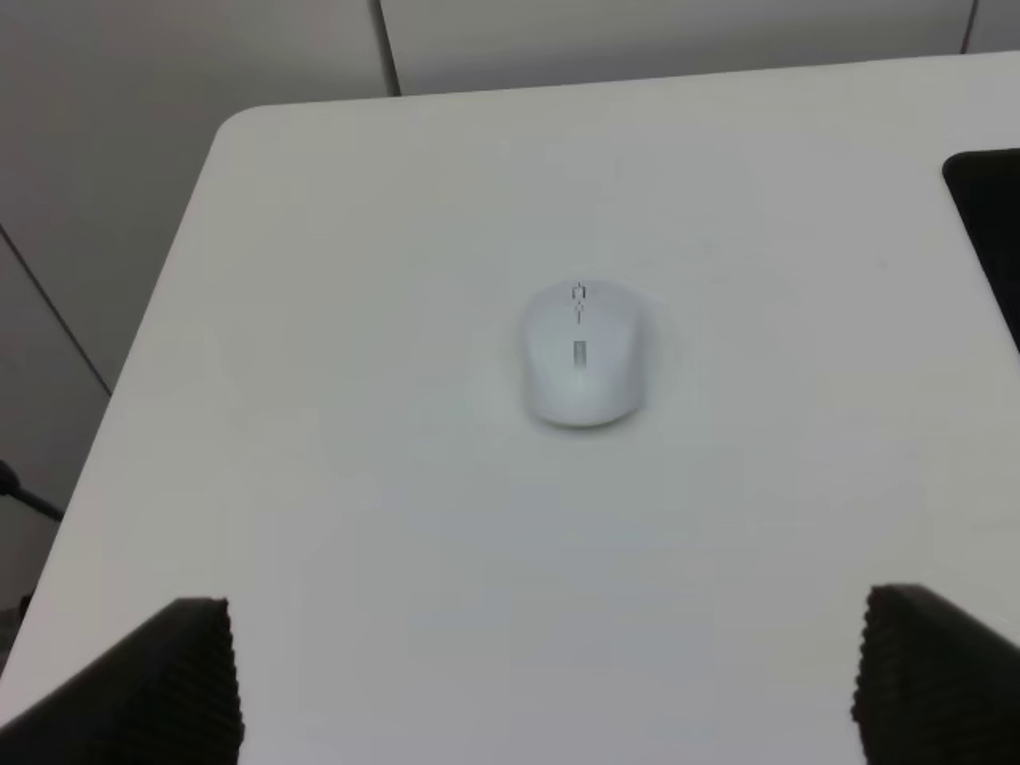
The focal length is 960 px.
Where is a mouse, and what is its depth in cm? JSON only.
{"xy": [582, 333], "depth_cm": 45.8}
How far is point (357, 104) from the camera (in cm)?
60.4
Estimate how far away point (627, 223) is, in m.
0.525
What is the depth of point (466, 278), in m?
0.505
